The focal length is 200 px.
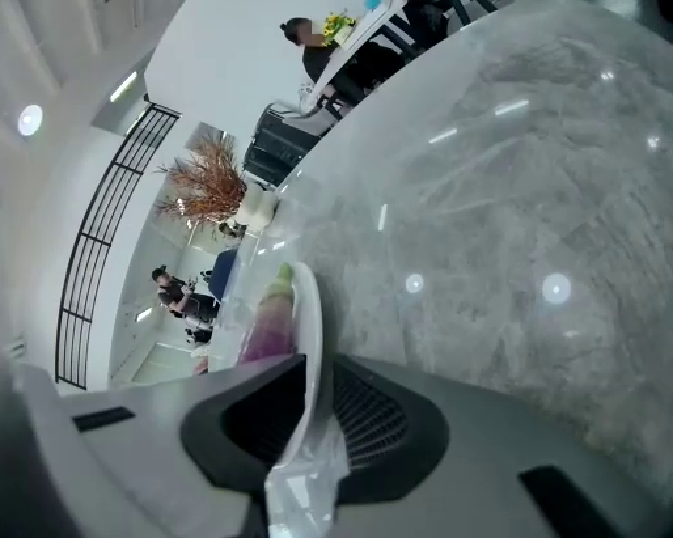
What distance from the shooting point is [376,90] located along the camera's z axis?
20.2 cm

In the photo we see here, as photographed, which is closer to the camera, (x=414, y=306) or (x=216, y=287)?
(x=414, y=306)

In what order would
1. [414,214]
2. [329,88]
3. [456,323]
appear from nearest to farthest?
[456,323]
[414,214]
[329,88]

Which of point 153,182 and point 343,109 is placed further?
point 153,182

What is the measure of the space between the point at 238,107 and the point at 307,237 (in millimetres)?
3873

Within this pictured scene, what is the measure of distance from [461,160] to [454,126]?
3.1 centimetres

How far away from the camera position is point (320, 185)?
25.1cm

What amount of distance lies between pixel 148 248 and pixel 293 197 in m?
4.597

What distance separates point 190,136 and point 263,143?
188.1 centimetres

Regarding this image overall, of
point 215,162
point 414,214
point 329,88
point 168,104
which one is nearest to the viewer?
point 414,214

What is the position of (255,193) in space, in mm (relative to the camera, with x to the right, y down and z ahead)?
(-180, -172, 406)

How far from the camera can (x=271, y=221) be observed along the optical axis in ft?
1.423

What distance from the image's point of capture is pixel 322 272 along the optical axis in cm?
17.4

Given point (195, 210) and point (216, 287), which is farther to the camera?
point (216, 287)

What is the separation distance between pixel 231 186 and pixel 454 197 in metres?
0.411

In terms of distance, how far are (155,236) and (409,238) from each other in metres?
4.939

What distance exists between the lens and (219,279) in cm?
111.3

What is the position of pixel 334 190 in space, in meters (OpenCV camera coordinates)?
(-0.001, -0.087, 0.208)

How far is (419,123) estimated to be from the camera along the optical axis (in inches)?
4.90

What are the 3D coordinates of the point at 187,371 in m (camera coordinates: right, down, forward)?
(-4.572, 3.265, 4.828)

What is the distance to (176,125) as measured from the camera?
2.596m

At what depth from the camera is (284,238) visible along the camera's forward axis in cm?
29.9

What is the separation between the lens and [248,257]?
0.557 meters
